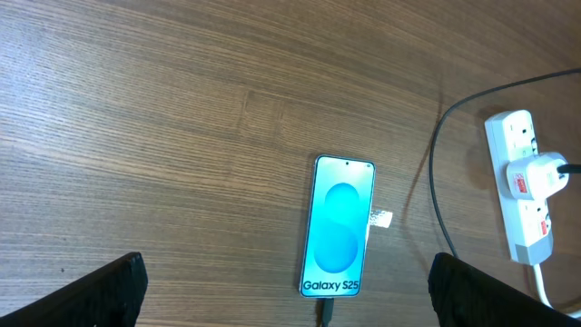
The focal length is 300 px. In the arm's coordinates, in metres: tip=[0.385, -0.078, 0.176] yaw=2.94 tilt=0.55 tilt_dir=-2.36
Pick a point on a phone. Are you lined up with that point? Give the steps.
Phone: pixel (343, 177)
Going straight down, the gripper lands at: (223, 198)
Error right in the picture ~ 0.122 m
Error up in the picture ~ 0.020 m
Picture right, in the arm's axes = (cos(yaw), sin(yaw)) = (cos(2.94), sin(2.94)) = (-0.980, 0.200)
Picture up, in the arm's axes = (-sin(yaw), cos(yaw)) = (-0.200, -0.980)
Move = error right * picture right + error up * picture up = 0.122 * (-0.980, 0.200) + 0.020 * (-0.200, -0.980) = (-0.124, 0.005) m
Target = tip + move = (0.385, -0.078) + (-0.124, 0.005) = (0.261, -0.073) m
Distance to move = sqrt((-0.124)**2 + 0.005**2) = 0.124 m
Lined up (within 0.02 m)? 0.124 >= 0.02, so no
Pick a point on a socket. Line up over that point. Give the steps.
Socket: pixel (511, 137)
Going straight down, the gripper lands at: (223, 198)
Error right in the picture ~ 0.352 m
Error up in the picture ~ 0.070 m
Picture right, in the arm's axes = (cos(yaw), sin(yaw)) = (cos(2.94), sin(2.94)) = (-0.980, 0.200)
Picture up, in the arm's axes = (-sin(yaw), cos(yaw)) = (-0.200, -0.980)
Move = error right * picture right + error up * picture up = 0.352 * (-0.980, 0.200) + 0.070 * (-0.200, -0.980) = (-0.359, 0.002) m
Target = tip + move = (0.385, -0.078) + (-0.359, 0.002) = (0.026, -0.076) m
Distance to move = sqrt((-0.359)**2 + 0.002**2) = 0.359 m
Lined up before moving (within 0.02 m)? 0.359 >= 0.02, so no
